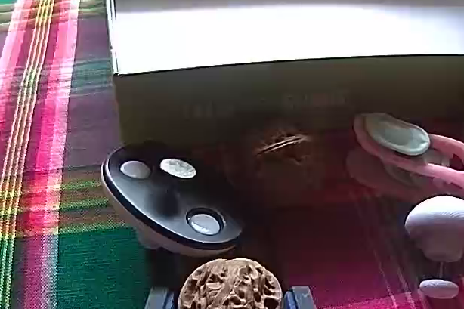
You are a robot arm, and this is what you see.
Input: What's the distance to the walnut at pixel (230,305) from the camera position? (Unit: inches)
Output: Approximately 4.0 in.
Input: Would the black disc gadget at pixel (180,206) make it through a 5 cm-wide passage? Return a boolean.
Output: True
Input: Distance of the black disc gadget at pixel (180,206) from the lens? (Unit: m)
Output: Approximately 0.127 m.
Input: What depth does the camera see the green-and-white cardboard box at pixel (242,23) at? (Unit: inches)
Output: Approximately 8.6 in.
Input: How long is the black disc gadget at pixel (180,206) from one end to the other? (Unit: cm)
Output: Approximately 4.4 cm.
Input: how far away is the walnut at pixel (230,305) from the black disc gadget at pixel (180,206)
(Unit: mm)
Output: Approximately 36 mm.
